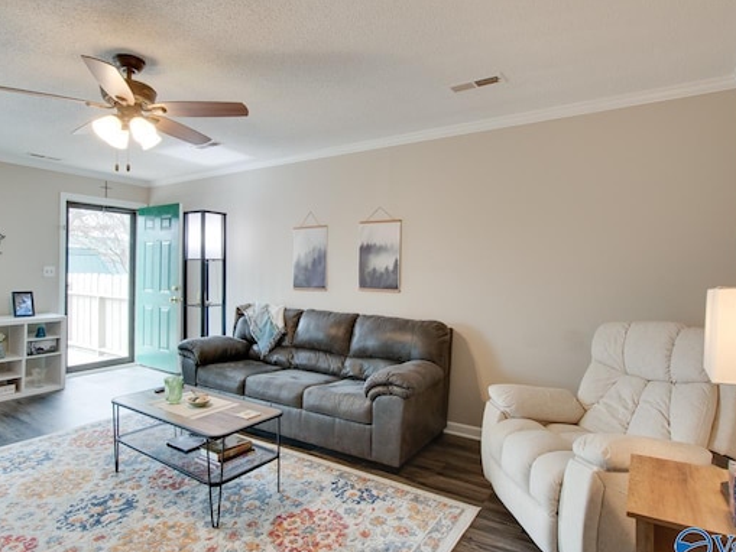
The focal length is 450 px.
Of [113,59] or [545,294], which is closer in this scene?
[113,59]

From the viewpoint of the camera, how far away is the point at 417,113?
11.2ft

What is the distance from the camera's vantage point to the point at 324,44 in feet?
7.72

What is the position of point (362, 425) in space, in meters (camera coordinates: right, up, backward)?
(-0.04, -1.01, -3.04)

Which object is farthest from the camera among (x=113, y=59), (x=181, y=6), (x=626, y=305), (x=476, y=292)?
(x=476, y=292)

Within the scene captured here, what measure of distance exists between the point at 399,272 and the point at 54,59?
9.33 ft

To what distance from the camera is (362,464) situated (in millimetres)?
3098

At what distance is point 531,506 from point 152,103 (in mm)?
2940

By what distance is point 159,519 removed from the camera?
2.36 meters

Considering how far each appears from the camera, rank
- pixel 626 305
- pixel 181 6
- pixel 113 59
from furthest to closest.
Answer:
pixel 626 305, pixel 113 59, pixel 181 6

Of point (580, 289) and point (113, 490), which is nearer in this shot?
point (113, 490)

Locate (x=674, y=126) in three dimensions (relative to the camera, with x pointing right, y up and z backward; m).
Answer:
(1.97, 0.97, -2.93)

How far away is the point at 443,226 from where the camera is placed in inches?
149

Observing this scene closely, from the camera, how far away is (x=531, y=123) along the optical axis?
339 cm

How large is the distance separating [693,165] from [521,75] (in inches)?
48.7

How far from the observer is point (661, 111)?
9.72 feet

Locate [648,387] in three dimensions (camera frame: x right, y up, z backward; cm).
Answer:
(156, -62, -255)

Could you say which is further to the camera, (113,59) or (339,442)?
(339,442)

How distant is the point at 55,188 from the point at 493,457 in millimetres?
5484

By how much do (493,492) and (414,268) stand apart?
1.84 metres

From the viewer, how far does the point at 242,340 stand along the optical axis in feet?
14.5

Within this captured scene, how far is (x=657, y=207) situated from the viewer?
299 centimetres

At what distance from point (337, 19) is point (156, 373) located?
4.89m
